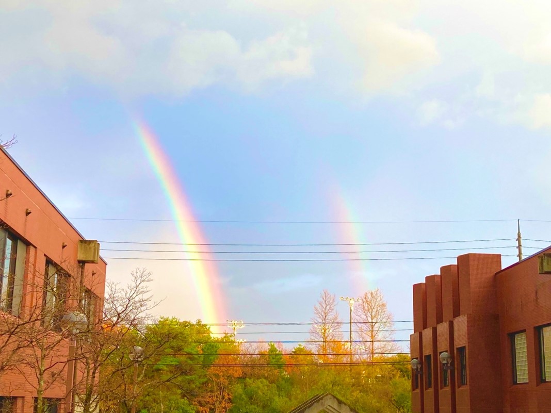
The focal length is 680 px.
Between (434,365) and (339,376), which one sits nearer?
(434,365)

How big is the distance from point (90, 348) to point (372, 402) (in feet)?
129

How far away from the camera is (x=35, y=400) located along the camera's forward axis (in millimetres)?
25688

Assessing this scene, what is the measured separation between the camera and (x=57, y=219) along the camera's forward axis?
27172 mm

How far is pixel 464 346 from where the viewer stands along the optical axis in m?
29.2

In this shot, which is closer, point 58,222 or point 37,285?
point 37,285

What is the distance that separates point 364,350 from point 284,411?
14324 millimetres

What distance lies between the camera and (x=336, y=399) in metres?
27.1

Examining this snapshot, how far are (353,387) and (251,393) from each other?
42.9 ft

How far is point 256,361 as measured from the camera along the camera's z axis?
74938mm

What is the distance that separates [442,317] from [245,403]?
40009mm

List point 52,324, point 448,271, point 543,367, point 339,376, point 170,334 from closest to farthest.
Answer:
1. point 52,324
2. point 170,334
3. point 543,367
4. point 448,271
5. point 339,376

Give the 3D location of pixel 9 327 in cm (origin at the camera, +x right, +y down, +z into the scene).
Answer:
(-537, 243, 1374)

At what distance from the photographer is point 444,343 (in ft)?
105

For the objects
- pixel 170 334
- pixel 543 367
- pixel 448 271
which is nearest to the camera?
pixel 170 334

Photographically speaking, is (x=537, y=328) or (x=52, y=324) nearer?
(x=52, y=324)

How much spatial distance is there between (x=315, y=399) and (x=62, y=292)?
1101 cm

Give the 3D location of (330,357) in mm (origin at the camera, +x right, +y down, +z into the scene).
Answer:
(5928, 16101, 72875)

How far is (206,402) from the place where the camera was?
73438 mm

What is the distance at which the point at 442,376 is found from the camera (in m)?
33.0

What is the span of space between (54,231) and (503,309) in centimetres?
1828

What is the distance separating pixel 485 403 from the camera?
27.8 meters

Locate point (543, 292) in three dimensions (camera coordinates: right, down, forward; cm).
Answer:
(954, 305, 2428)
